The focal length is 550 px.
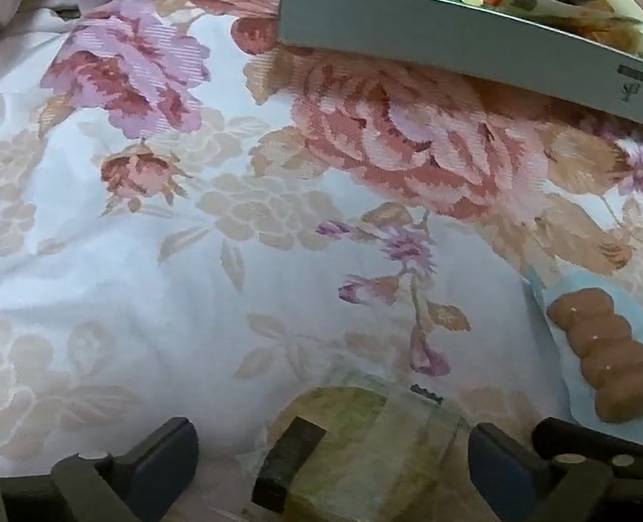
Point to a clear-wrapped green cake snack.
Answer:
(364,460)

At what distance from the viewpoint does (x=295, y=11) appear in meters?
0.241

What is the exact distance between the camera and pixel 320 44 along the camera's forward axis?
25.2 cm

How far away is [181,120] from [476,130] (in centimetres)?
16.2

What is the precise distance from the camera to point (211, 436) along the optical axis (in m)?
0.153

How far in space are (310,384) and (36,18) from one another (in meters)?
0.351

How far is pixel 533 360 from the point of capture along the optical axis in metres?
0.205

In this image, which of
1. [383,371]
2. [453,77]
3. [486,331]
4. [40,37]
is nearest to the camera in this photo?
[383,371]

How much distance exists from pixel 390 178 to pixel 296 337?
12.2 centimetres

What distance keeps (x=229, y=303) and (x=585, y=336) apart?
14.5 cm

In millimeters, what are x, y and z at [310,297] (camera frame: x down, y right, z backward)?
(14, -4, -212)

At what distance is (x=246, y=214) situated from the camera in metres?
0.248

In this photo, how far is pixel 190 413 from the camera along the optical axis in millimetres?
158

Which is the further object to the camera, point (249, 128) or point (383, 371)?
point (249, 128)

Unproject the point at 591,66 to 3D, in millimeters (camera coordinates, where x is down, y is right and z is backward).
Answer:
(-100, 135, -242)

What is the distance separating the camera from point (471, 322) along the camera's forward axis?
216 mm

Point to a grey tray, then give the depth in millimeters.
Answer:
[475, 38], 241 millimeters

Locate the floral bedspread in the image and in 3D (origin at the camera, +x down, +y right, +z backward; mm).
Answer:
(69, 263), at (0, -100, -203)

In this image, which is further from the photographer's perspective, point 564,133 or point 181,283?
point 564,133

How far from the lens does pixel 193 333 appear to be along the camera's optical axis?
0.186 meters
